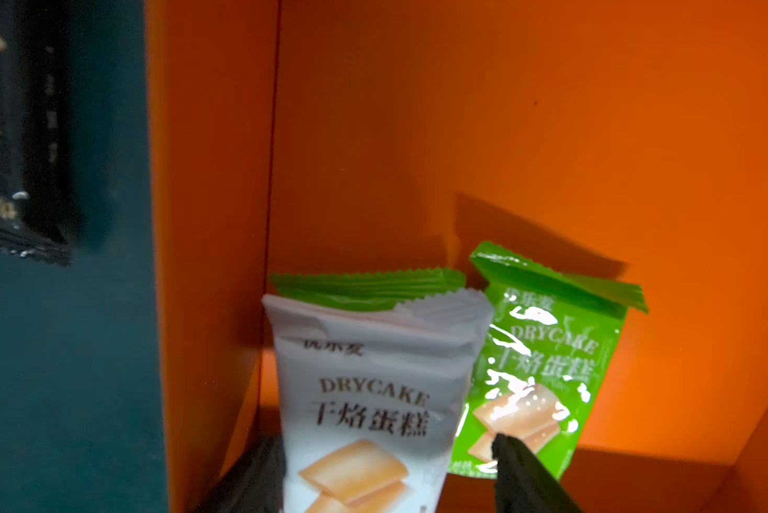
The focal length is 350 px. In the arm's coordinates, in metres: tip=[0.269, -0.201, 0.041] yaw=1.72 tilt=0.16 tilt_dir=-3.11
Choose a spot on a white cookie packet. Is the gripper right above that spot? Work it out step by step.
White cookie packet: pixel (370, 417)
Spot straight below the gripper: (390, 460)
Gap right in the picture ≈ -0.006 m
Gap up in the picture ≈ 0.016 m
Picture right, in the arm's axes = (cos(yaw), sin(yaw)) = (cos(1.72), sin(1.72)) = (-0.149, 0.989)
Picture up, in the arm's axes = (-sin(yaw), cos(yaw)) = (-0.989, -0.149)
Move = gap right * picture right + gap up * picture up = -0.006 * (-0.149, 0.989) + 0.016 * (-0.989, -0.149) = (-0.015, -0.008) m
Goal = tip + move = (0.269, -0.201) + (-0.015, -0.008) = (0.254, -0.209) m
Distance to move = sqrt((-0.015)^2 + (-0.008)^2) = 0.017 m
Lined up (within 0.02 m)? 0.017 < 0.02, so yes
